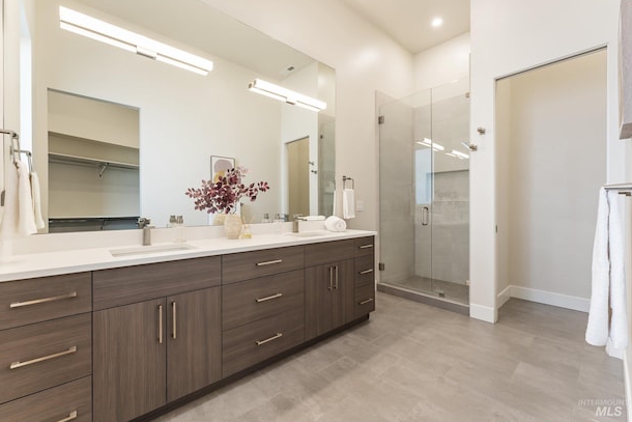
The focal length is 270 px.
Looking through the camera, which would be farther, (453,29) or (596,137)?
(453,29)

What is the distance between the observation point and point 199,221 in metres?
2.14

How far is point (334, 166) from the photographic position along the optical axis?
3.16m

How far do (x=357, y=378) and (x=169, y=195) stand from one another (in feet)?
6.08

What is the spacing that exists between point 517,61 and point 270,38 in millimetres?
2320

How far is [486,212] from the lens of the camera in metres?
2.78

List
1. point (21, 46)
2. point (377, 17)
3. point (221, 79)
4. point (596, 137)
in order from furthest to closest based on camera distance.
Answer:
point (377, 17) → point (596, 137) → point (221, 79) → point (21, 46)

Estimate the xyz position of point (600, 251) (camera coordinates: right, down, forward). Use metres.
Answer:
(0.98, 0.14, 0.97)

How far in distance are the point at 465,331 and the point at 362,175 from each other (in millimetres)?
1995

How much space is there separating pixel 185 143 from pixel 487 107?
283 centimetres

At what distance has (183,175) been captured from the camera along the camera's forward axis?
2074mm

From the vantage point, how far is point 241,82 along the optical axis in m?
2.44

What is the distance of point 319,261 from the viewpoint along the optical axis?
2249mm

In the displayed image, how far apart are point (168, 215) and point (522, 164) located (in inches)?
155

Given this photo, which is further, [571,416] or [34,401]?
[571,416]

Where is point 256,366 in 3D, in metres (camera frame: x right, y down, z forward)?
(-0.42, 1.09, 1.92)

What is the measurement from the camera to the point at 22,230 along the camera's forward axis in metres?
1.16

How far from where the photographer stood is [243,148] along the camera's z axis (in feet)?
8.02

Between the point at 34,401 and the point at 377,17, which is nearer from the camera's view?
the point at 34,401

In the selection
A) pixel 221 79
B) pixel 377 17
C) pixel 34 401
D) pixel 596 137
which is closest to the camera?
pixel 34 401

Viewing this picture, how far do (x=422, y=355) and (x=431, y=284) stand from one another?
152cm

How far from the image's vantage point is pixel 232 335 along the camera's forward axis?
1.71 m

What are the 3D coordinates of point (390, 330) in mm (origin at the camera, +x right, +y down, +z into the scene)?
(689, 1118, 2587)
